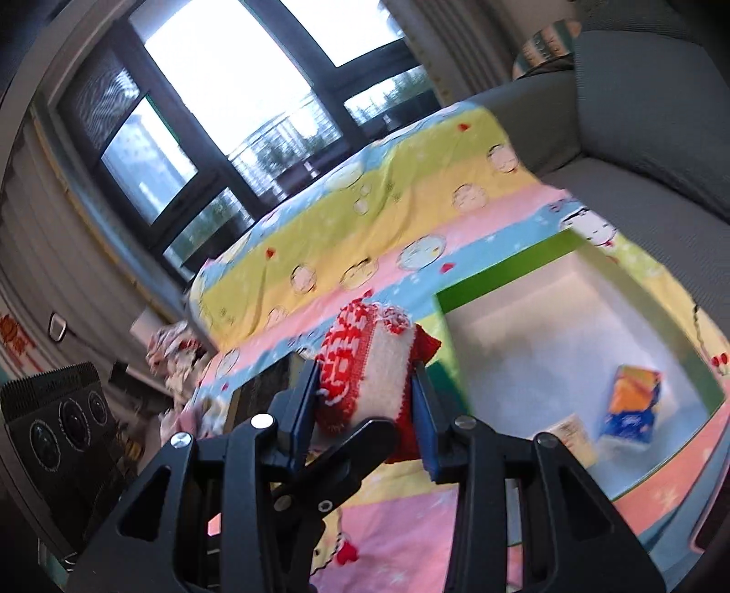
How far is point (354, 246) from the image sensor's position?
62.7cm

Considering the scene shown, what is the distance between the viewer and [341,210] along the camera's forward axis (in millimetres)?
618

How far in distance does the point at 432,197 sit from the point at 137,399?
1.595 m

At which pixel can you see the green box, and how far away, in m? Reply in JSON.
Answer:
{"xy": [539, 256], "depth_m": 0.281}

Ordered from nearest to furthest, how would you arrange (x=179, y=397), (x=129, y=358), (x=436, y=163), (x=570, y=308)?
(x=570, y=308), (x=436, y=163), (x=179, y=397), (x=129, y=358)

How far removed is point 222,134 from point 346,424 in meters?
1.397

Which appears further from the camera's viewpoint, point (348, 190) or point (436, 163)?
point (348, 190)

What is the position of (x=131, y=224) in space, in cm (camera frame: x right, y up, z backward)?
(-127.2, 40.4, -107.7)

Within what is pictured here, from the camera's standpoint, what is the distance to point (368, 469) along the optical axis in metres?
0.087

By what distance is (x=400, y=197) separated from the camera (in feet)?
1.892

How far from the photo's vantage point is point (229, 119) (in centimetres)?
99.0

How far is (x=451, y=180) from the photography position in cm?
54.4

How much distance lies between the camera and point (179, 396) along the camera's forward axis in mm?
777

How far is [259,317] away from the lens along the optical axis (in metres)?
0.715

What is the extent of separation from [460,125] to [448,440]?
0.640 m

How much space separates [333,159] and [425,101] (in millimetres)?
528

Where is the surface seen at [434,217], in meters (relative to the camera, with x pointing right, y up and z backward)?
(0.145, 0.172, -0.569)

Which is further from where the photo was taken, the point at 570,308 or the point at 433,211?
the point at 433,211
